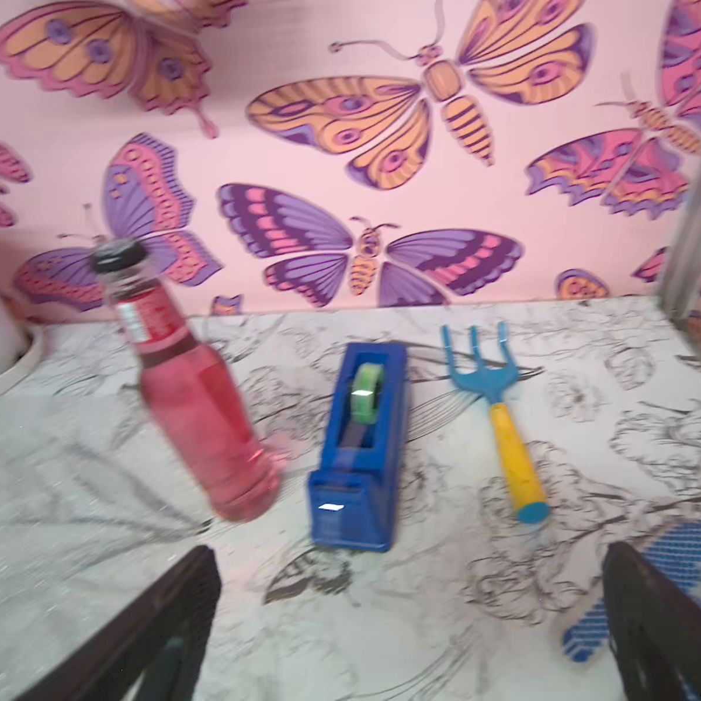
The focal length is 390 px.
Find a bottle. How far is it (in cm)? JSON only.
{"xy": [189, 390], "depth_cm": 23.9}
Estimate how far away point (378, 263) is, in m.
0.521
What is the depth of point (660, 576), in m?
0.079
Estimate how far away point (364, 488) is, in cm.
25.5
